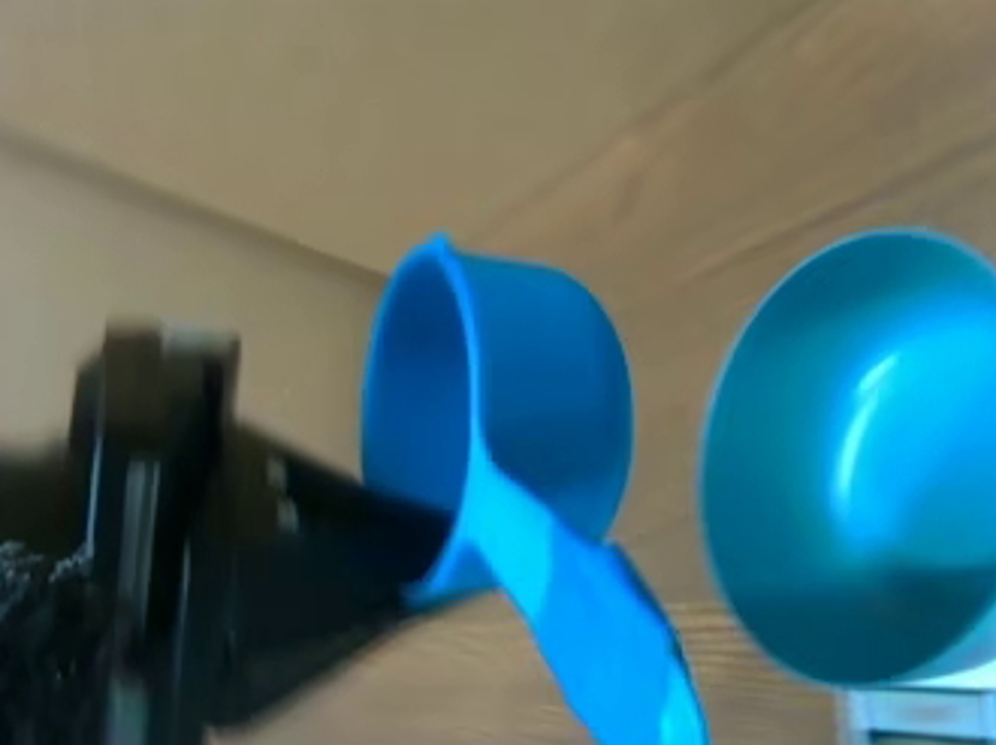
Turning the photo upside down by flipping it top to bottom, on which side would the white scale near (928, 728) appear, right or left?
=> Right
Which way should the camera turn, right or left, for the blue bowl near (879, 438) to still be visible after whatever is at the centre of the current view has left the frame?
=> Right
